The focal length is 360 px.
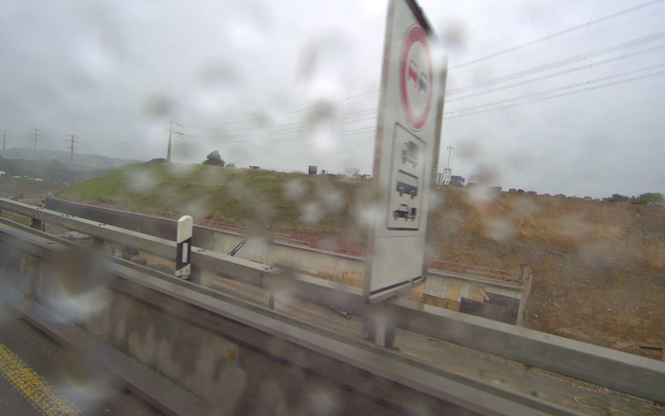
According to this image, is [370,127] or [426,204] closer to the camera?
[370,127]

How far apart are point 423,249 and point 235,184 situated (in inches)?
3075

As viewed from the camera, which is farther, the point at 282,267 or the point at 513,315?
the point at 282,267

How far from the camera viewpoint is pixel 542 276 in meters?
40.7

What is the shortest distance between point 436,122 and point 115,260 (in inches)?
711

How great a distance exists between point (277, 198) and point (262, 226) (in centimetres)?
895

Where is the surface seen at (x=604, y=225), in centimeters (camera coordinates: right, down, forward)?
(3552, 224, 4687)

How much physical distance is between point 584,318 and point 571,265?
8054 mm

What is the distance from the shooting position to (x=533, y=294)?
3957cm

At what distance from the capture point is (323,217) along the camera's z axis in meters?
53.9

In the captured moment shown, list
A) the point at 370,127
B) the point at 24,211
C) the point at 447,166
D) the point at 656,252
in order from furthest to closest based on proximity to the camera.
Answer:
the point at 656,252 > the point at 24,211 > the point at 447,166 > the point at 370,127

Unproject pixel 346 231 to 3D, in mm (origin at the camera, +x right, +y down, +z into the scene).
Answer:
(1872, 3044, 48488)

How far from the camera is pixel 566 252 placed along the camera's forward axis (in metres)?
45.0

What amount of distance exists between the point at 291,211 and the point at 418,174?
56432 millimetres

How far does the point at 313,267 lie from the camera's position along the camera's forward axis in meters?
45.1

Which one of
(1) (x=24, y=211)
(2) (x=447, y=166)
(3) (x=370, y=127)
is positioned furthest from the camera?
(1) (x=24, y=211)

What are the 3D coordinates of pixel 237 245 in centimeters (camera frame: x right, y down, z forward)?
(-1463, 549, 5449)

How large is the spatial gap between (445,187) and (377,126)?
94 centimetres

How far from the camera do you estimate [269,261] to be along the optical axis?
163 feet

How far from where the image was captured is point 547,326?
1407 inches

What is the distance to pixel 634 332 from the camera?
113ft

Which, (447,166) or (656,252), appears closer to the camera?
(447,166)

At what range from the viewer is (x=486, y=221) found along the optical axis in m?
43.3
